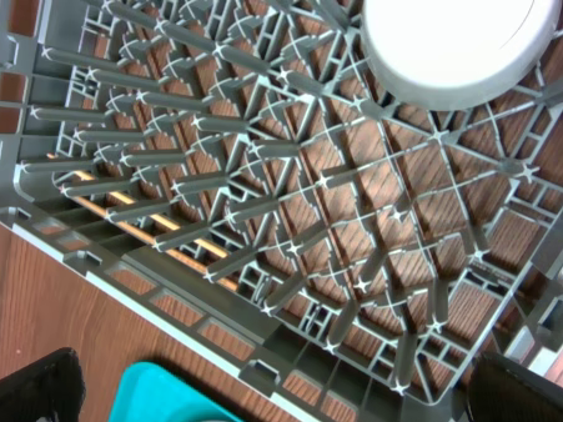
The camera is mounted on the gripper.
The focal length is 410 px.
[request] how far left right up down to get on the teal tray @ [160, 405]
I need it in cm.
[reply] 13.8 cm to the left and 32.6 cm down.
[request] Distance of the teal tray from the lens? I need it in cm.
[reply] 48.1 cm.
